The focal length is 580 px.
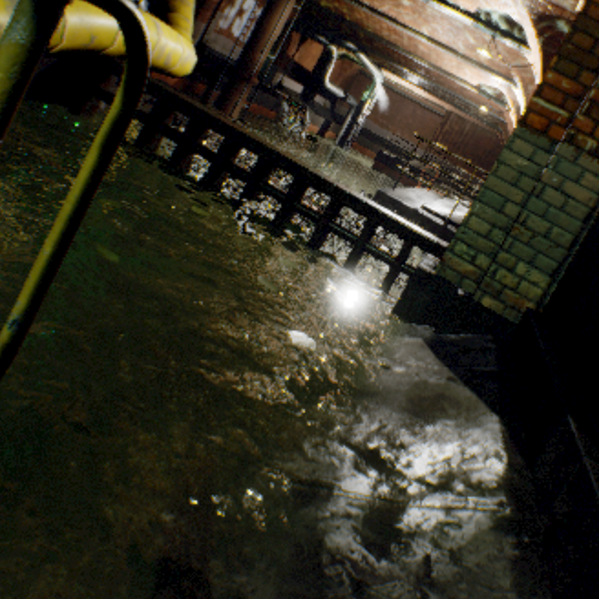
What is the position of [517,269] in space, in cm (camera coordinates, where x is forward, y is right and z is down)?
(340, 132, -18)

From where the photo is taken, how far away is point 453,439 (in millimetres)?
2102

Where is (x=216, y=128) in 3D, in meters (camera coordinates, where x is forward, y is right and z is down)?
(4.21, -0.59, -1.24)

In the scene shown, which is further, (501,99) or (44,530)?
(501,99)

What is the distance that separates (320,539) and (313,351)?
1.32 m

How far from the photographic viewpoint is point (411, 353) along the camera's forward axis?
3.12 metres

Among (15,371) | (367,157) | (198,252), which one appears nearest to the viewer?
(15,371)

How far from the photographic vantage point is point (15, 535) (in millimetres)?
1393

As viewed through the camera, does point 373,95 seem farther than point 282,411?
Yes

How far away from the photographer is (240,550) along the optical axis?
5.01ft

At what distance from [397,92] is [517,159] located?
45692 millimetres

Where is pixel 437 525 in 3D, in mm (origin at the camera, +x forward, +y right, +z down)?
(1613, 371, 579)

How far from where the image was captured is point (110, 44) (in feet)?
13.7

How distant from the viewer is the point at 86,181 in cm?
128

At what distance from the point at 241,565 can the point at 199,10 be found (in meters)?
26.0

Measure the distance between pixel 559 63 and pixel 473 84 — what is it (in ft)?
66.5

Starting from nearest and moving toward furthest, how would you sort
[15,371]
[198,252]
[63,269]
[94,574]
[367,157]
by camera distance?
1. [94,574]
2. [15,371]
3. [63,269]
4. [198,252]
5. [367,157]

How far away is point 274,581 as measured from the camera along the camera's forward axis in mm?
1430

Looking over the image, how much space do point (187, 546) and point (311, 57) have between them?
38347 mm

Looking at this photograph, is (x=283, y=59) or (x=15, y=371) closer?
(x=15, y=371)

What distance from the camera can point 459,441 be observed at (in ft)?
6.83

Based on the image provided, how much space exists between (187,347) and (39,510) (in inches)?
39.1

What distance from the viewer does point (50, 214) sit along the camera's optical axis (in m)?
3.31
